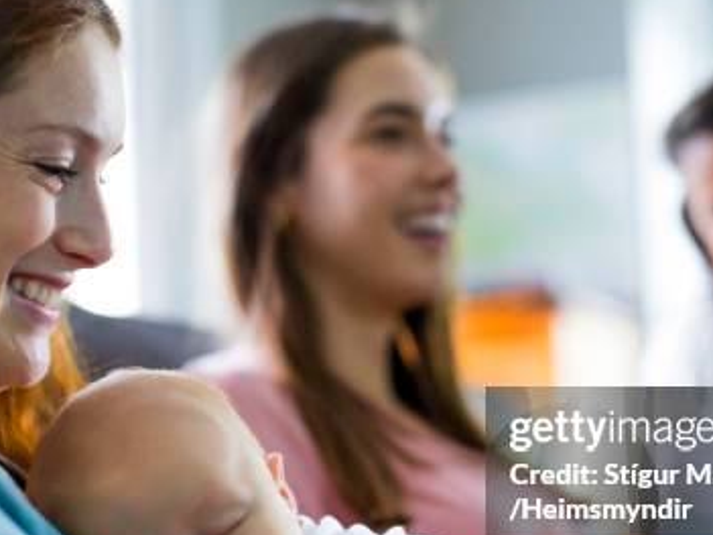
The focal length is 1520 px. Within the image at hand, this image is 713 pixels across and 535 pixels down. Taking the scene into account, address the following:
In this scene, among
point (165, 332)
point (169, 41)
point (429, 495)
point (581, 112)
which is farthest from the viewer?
point (581, 112)

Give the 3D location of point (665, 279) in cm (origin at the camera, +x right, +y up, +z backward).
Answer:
(66, -3, -324)

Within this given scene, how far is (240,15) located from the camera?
3.02 meters

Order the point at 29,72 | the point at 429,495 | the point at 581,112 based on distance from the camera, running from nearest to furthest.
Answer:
1. the point at 29,72
2. the point at 429,495
3. the point at 581,112

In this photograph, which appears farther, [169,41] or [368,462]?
[169,41]

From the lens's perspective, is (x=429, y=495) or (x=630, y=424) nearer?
(x=630, y=424)

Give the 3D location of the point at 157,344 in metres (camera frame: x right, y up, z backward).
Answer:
(-0.14, -0.06, -1.08)

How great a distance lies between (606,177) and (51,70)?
272 centimetres

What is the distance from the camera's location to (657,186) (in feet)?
10.7

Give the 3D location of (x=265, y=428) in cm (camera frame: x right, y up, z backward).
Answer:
(-6, -10, -93)

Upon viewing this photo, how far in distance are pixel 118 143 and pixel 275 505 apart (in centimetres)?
20

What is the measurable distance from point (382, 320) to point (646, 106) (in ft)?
7.26

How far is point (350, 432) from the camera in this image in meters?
1.07

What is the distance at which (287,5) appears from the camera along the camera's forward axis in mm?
3256

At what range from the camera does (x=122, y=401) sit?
2.02 ft

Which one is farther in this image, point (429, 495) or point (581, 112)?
point (581, 112)

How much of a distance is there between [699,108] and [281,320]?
0.48 metres

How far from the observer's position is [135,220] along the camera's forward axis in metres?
2.20

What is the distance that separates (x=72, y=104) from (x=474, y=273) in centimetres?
264

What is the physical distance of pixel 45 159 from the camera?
0.68 meters

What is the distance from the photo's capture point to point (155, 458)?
59 cm

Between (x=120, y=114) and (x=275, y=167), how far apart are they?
57 cm

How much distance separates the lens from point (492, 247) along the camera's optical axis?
10.9ft
